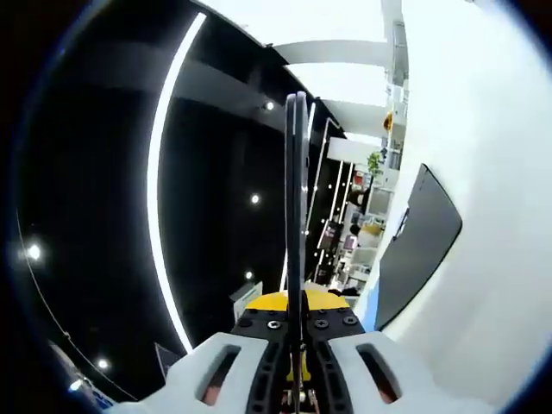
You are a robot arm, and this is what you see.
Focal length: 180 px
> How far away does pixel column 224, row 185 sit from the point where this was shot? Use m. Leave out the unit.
2.91
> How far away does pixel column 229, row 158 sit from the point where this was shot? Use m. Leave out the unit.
2.84
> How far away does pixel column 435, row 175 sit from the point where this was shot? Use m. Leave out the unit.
0.26
